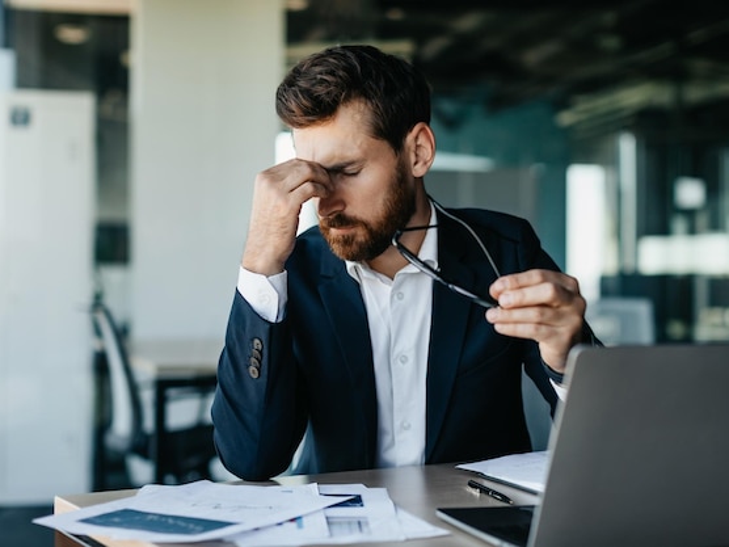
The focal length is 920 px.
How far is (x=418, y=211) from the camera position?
6.32ft

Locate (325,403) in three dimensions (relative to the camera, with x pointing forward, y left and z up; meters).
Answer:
(1.67, 0.07, -0.23)

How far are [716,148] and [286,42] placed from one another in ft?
11.4

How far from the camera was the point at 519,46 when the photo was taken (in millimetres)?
7149

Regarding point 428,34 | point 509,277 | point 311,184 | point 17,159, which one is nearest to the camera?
point 509,277

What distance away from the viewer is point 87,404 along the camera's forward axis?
13.2ft

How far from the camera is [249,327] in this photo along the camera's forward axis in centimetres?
150

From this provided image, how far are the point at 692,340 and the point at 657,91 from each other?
1.83 m

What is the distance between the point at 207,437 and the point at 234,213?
120 cm

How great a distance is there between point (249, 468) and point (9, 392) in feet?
8.95

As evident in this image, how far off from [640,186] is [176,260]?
3909 millimetres

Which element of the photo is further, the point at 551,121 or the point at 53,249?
the point at 551,121

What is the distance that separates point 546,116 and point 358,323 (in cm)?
586

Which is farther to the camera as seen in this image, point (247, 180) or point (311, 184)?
point (247, 180)

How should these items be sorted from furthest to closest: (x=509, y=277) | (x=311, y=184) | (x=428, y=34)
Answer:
(x=428, y=34) → (x=311, y=184) → (x=509, y=277)

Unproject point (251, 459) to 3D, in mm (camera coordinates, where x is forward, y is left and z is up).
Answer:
(1561, 192, -315)

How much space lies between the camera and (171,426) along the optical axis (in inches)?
149

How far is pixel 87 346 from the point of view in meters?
4.02

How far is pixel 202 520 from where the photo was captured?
1.09 m

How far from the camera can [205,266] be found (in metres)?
4.21

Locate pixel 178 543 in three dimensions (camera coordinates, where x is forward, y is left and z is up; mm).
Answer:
(1018, 205, -298)

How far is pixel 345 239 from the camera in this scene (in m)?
1.73
